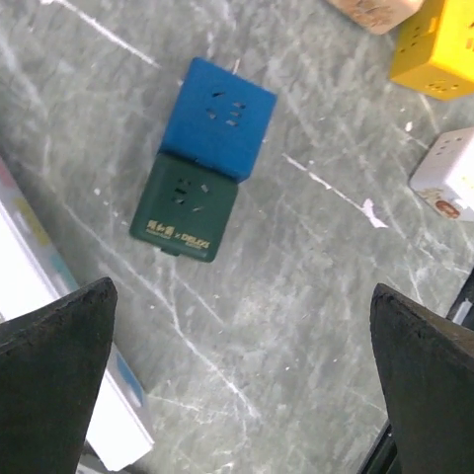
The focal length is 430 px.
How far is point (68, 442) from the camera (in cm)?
11.2
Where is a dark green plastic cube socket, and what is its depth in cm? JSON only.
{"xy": [187, 199], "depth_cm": 26.8}
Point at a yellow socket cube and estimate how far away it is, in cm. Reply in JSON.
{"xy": [451, 39], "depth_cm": 30.8}
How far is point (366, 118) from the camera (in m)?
0.360
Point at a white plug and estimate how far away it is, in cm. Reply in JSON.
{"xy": [469, 173], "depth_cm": 32.6}
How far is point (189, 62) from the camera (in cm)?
31.6
